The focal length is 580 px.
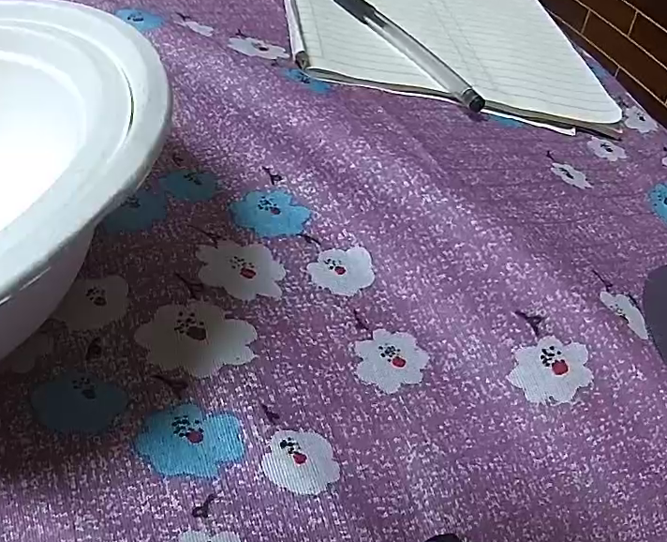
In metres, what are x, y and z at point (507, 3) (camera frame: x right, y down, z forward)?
(0.123, -0.175, 0.338)

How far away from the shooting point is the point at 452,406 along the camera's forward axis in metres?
0.142

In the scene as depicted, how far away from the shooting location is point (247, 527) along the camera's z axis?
0.360 feet

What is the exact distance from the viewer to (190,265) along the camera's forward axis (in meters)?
0.154

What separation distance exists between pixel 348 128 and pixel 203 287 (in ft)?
0.318

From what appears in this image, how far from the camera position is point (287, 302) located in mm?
153

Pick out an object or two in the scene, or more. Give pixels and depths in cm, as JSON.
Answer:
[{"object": "purple flowered cloth", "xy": [370, 474], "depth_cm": 12.4}, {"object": "pen", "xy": [427, 58], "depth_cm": 26.1}]

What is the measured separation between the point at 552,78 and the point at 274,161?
0.607 feet

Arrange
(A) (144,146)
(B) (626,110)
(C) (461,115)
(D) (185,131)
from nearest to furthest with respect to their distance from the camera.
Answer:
1. (A) (144,146)
2. (D) (185,131)
3. (C) (461,115)
4. (B) (626,110)

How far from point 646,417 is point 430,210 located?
0.096 m

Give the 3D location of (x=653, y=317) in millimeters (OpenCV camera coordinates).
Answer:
(122, 11, 192)

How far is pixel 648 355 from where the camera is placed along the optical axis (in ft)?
0.570

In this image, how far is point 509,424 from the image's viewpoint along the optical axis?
0.142 meters

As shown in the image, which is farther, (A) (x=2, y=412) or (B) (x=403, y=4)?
(B) (x=403, y=4)

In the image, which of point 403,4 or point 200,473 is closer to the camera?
point 200,473

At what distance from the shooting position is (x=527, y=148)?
246mm

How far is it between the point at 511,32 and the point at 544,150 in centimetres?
10.7

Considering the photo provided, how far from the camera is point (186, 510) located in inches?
4.30
